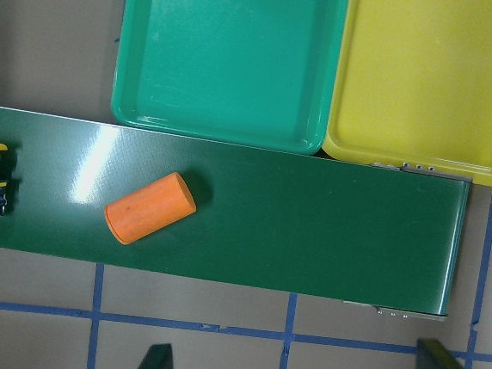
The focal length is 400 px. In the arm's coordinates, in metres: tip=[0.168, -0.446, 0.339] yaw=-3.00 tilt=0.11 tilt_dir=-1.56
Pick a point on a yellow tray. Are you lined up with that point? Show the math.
Yellow tray: pixel (435, 89)
Spot straight below the gripper: (271, 260)
Gap right in the image ≈ 0.209 m
Gap up in the image ≈ 0.197 m
Image right, in the arm's axes = (cos(yaw), sin(yaw)) = (cos(-3.00), sin(-3.00)) = (-0.990, -0.141)
Image up, in the arm's axes = (-sin(yaw), cos(yaw)) = (0.141, -0.990)
Move = gap right × image right + gap up × image up = 0.209 × (-0.990, -0.141) + 0.197 × (0.141, -0.990) = (-0.179, -0.224) m
Target = tip + move = (0.168, -0.446) + (-0.179, -0.224) = (-0.011, -0.670) m
Length of the move = √((-0.179)² + (-0.224)²) = 0.287 m
Lined up (within 0.02 m)? 0.287 ≥ 0.02, so no
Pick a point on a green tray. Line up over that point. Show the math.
Green tray: pixel (238, 72)
Spot straight below the gripper: (271, 260)
Gap right in the image ≈ -0.033 m
Gap up in the image ≈ 0.221 m
Image right, in the arm's axes = (cos(yaw), sin(yaw)) = (cos(-3.00), sin(-3.00)) = (-0.990, -0.141)
Image up, in the arm's axes = (-sin(yaw), cos(yaw)) = (0.141, -0.990)
Move = gap right × image right + gap up × image up = -0.033 × (-0.990, -0.141) + 0.221 × (0.141, -0.990) = (0.064, -0.214) m
Target = tip + move = (0.168, -0.446) + (0.064, -0.214) = (0.232, -0.660) m
Length of the move = √(0.064² + (-0.214)²) = 0.223 m
Lined up before the move (within 0.02 m)? 0.223 ≥ 0.02, so no
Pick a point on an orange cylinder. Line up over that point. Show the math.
Orange cylinder: pixel (162, 202)
Spot straight below the gripper: (271, 260)
Gap right in the image ≈ -0.109 m
Gap up in the image ≈ 0.065 m
Image right, in the arm's axes = (cos(yaw), sin(yaw)) = (cos(-3.00), sin(-3.00)) = (-0.990, -0.141)
Image up, in the arm's axes = (-sin(yaw), cos(yaw)) = (0.141, -0.990)
Move = gap right × image right + gap up × image up = -0.109 × (-0.990, -0.141) + 0.065 × (0.141, -0.990) = (0.117, -0.049) m
Target = tip + move = (0.168, -0.446) + (0.117, -0.049) = (0.285, -0.495) m
Length of the move = √(0.117² + (-0.049)²) = 0.127 m
Lined up before the move (within 0.02 m)? 0.127 ≥ 0.02, so no
